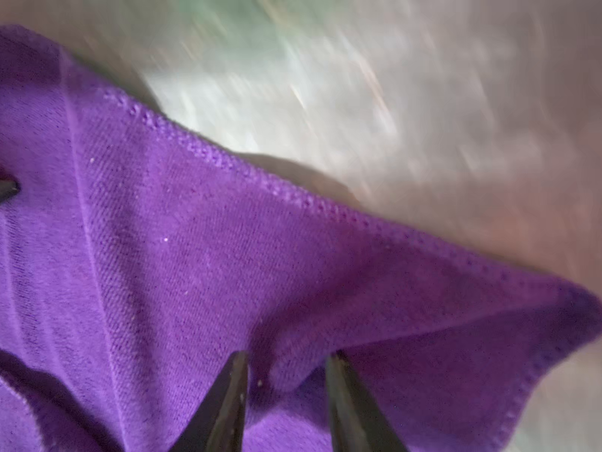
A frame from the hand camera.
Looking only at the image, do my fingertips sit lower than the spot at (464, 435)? no
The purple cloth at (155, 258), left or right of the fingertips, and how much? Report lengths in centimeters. 5.3 centimeters left
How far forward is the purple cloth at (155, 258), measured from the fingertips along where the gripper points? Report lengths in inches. 1.0 inches
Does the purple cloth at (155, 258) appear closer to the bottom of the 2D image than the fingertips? no
